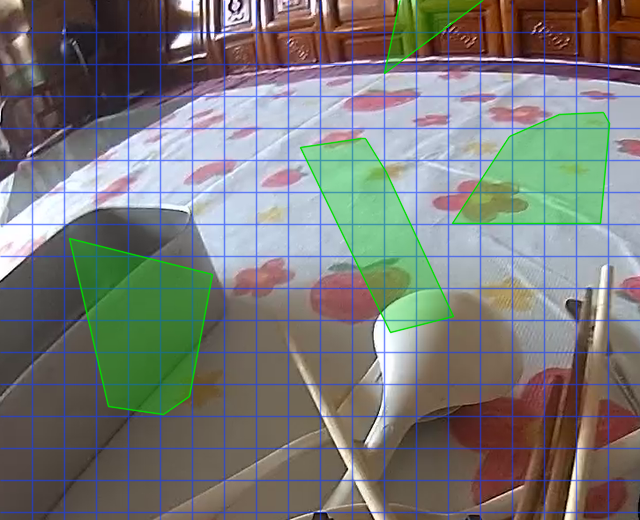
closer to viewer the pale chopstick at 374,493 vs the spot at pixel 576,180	the pale chopstick at 374,493
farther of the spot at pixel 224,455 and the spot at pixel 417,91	the spot at pixel 417,91
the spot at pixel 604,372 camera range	6.6 inches
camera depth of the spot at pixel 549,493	5.3 inches
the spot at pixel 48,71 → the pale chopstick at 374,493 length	81.5 inches
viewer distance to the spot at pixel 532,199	12.2 inches
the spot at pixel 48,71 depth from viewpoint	69.2 inches
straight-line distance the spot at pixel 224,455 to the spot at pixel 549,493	4.8 inches
